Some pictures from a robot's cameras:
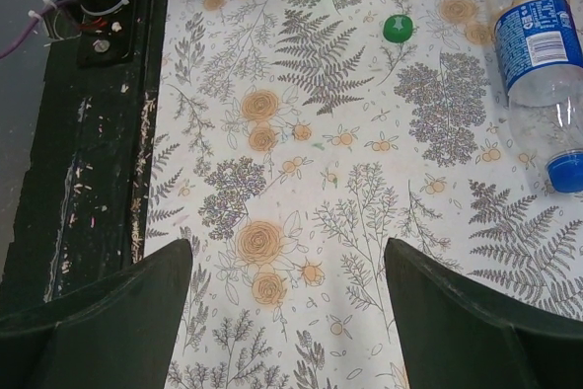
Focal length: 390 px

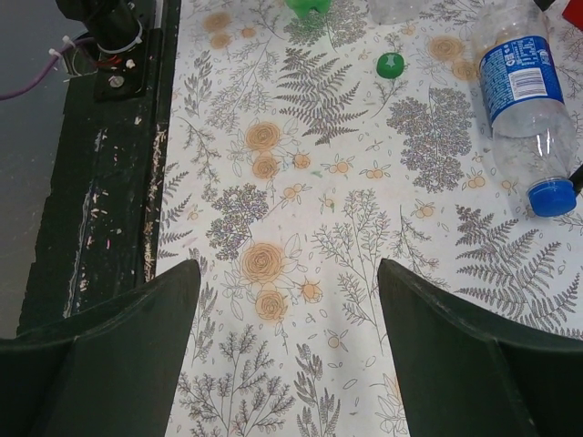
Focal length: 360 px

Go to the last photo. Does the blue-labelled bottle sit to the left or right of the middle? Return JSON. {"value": "right"}
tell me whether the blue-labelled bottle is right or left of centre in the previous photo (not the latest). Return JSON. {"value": "right"}
